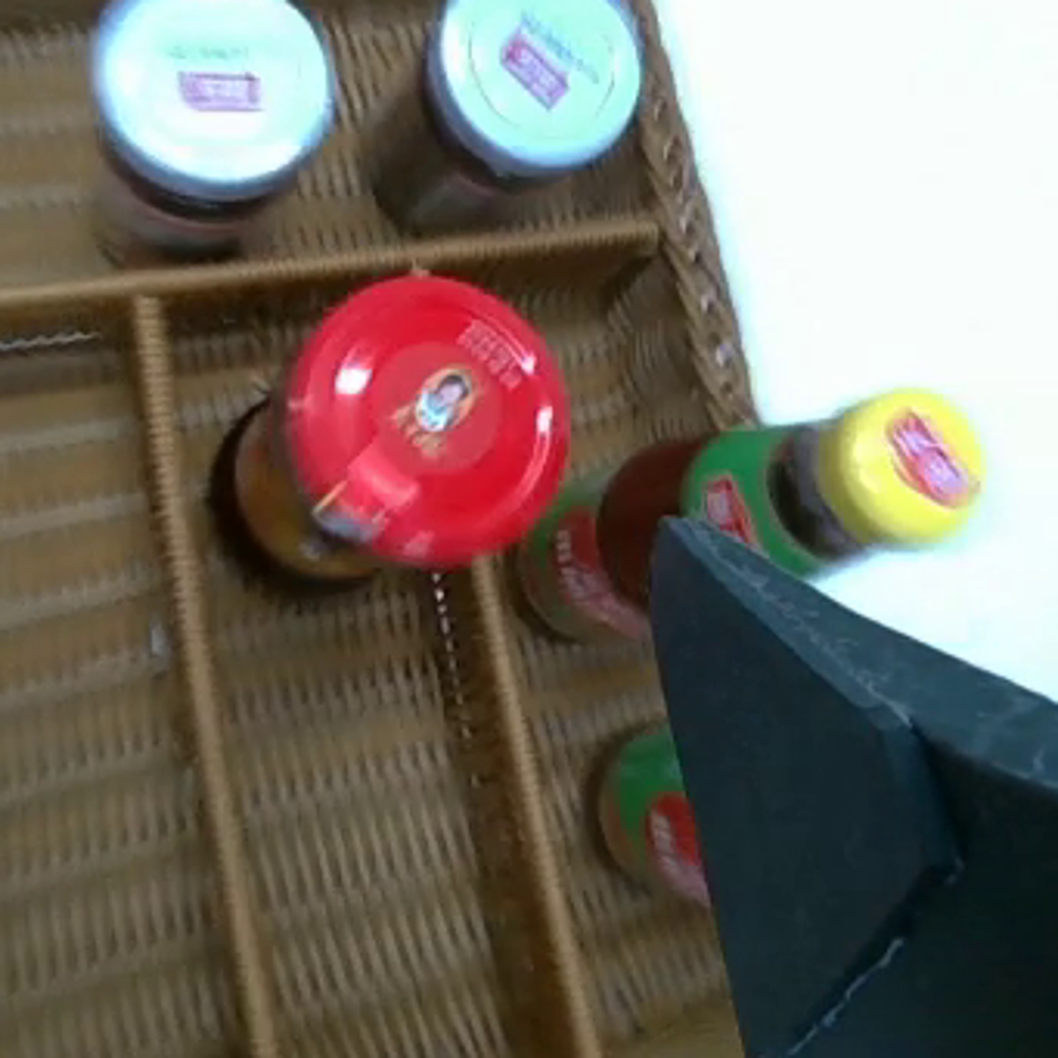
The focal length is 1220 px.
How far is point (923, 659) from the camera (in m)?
0.096
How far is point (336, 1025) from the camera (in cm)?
37.1
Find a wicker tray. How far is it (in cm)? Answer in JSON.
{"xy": [361, 826], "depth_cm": 38.5}
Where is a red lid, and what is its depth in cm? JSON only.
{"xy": [423, 392], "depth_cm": 27.5}
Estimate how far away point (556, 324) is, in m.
0.441
